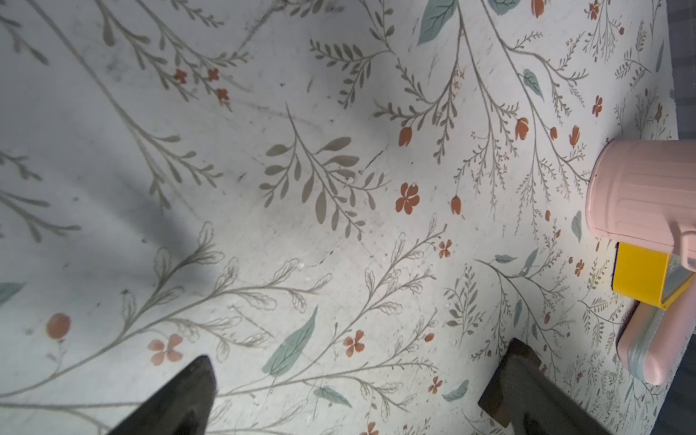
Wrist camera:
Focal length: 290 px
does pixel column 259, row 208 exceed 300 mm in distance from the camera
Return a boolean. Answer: False
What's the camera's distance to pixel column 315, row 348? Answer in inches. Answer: Approx. 5.9 in.
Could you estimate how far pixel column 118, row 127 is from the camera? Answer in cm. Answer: Approx. 9.7 cm.
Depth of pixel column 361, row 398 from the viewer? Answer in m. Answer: Approx. 0.173 m.
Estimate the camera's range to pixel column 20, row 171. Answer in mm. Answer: Approx. 89 mm.
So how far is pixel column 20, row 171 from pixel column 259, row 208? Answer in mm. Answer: Approx. 68 mm.
